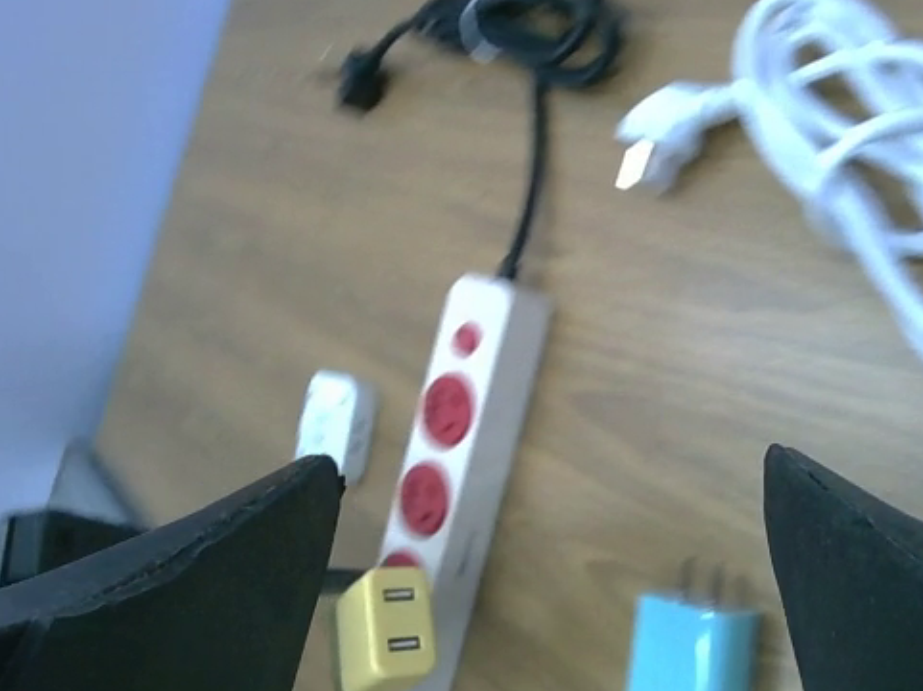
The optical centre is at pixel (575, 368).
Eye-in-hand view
Give the coordinates of the yellow plug relative to where the fingertips meet when the gripper is closed, in m, camera axes x right, y down, z forward.
[-0.064, 0.077, 0.128]

Please report the offset of the white power strip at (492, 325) from the fingertips as a signed x, y, z triple in m along the camera axes x right, y down, z forward.
[-0.034, -0.040, 0.210]

